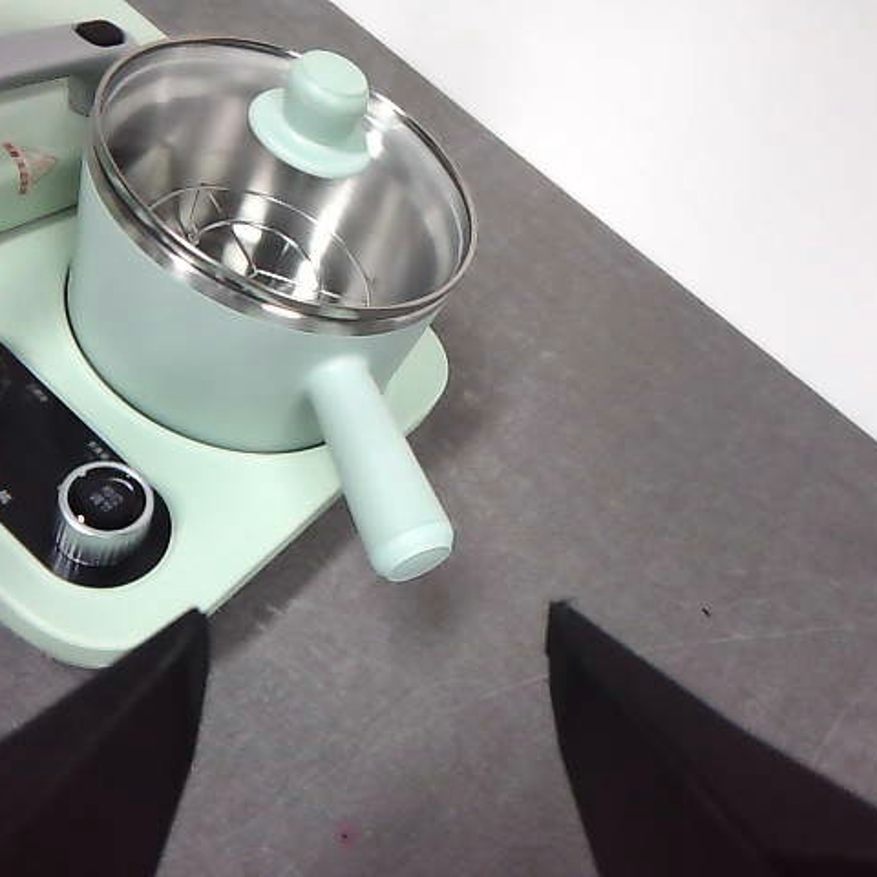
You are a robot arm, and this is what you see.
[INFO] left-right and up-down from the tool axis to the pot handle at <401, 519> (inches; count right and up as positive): 0.3, -2.3
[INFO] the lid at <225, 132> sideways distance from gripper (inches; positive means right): -2.6
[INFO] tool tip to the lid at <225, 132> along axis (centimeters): 27.9
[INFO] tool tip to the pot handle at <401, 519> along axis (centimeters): 15.0
